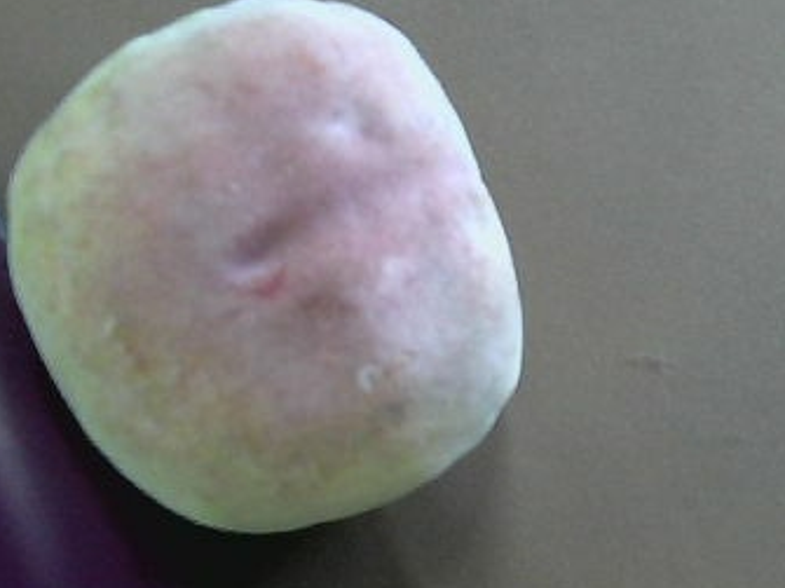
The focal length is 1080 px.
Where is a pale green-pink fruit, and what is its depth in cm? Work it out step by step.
Position in the image: (265, 279)
Endpoints: (156, 33), (374, 508)
Apparent span = √((374 - 156)² + (508 - 33)²) = 523 px
Physical span ≈ 7.2 cm
Depth = focal length · physical span / apparent span = 1080 · 7.2 / 523 = 14.9 cm
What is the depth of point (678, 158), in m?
0.211
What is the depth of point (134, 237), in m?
0.138
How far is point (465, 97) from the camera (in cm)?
21.0
